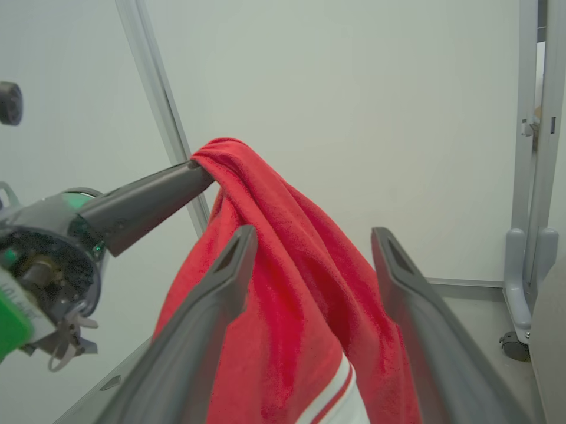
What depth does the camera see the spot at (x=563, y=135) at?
about 55.1cm
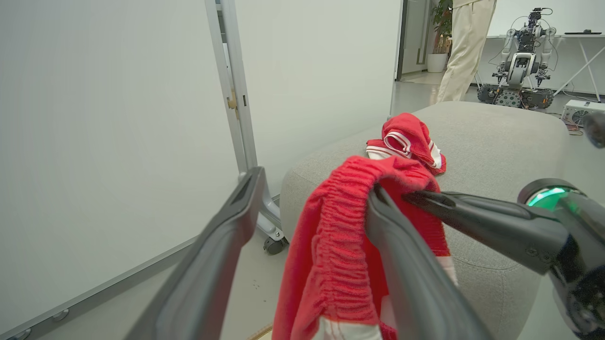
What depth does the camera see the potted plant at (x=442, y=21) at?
about 377.7cm
